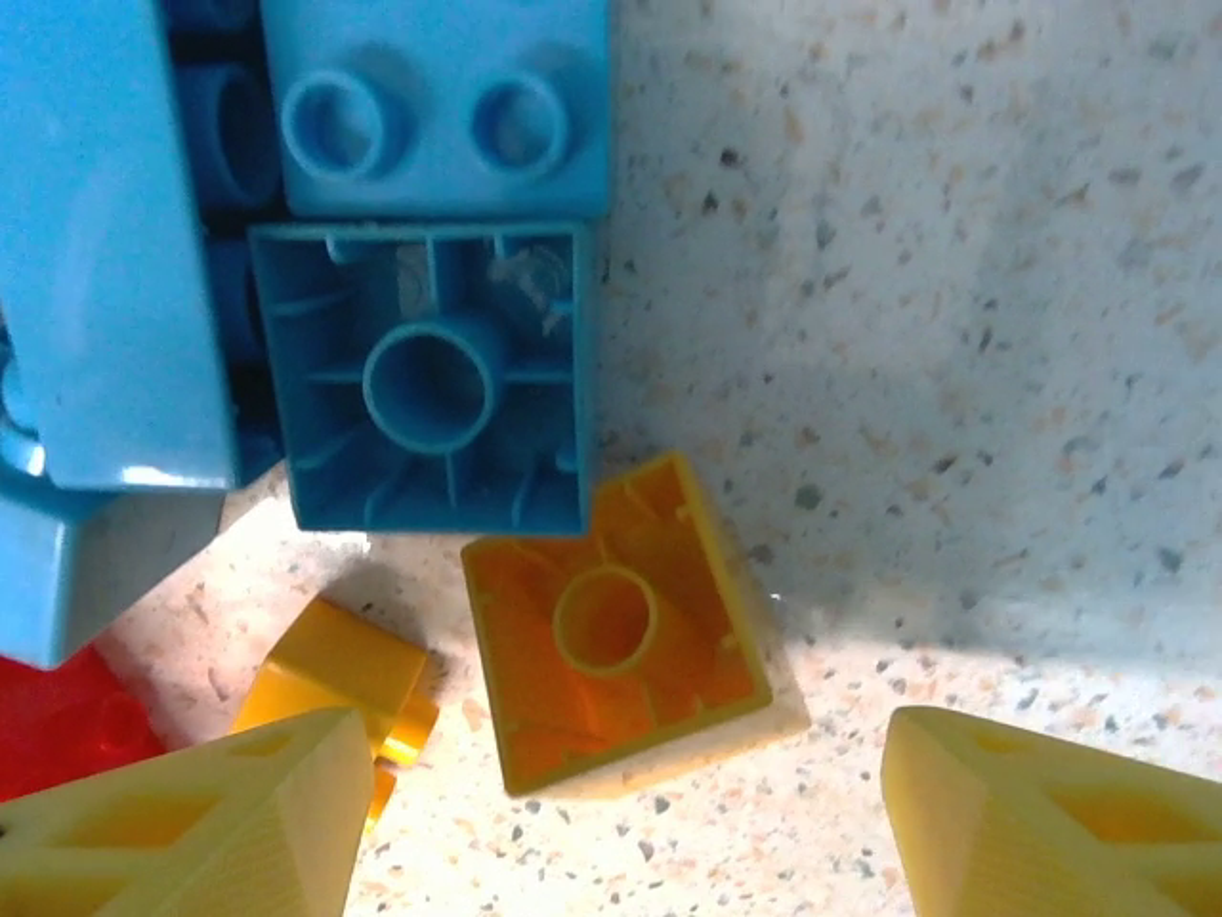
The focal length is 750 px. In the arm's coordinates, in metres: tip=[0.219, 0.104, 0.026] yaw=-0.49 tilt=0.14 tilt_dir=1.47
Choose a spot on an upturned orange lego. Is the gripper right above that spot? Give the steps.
Upturned orange lego: pixel (611, 621)
Going straight down, the gripper lands at: (624, 743)
Gap right in the picture: about -0.002 m
Gap up in the picture: about 0.014 m
Picture right, in the arm's axes = (cos(yaw), sin(yaw)) = (cos(-0.49), sin(-0.49)) = (0.882, -0.471)
Picture up, in the arm's axes = (-sin(yaw), cos(yaw)) = (0.471, 0.882)
Move = gap right * picture right + gap up * picture up = -0.002 * (0.882, -0.471) + 0.014 * (0.471, 0.882) = (0.005, 0.013) m
New position = tip + move = (0.219, 0.104) + (0.005, 0.013) = (0.224, 0.117) m
Distance to move = sqrt(0.005^2 + 0.013^2) = 0.014 m
Lined up (within 0.02 m)? 0.014 < 0.02, so yes
